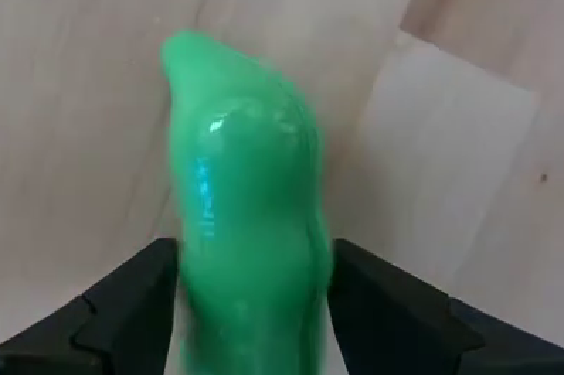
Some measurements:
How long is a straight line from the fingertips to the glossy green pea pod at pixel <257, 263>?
2.5 cm
